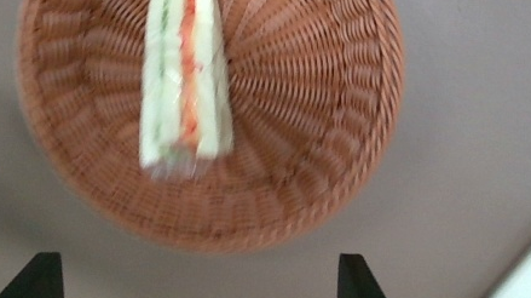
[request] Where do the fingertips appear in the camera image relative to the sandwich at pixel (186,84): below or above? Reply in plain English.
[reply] In the camera image, the fingertips are below the sandwich at pixel (186,84).
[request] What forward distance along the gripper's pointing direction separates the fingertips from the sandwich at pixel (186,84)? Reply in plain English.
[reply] The sandwich at pixel (186,84): 6.0 inches.
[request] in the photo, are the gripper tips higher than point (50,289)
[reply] Yes.
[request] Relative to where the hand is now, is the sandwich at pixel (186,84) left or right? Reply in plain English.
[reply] That's left.
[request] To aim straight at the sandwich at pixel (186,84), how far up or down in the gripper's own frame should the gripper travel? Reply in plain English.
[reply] The sandwich at pixel (186,84) is 1.7 inches up.
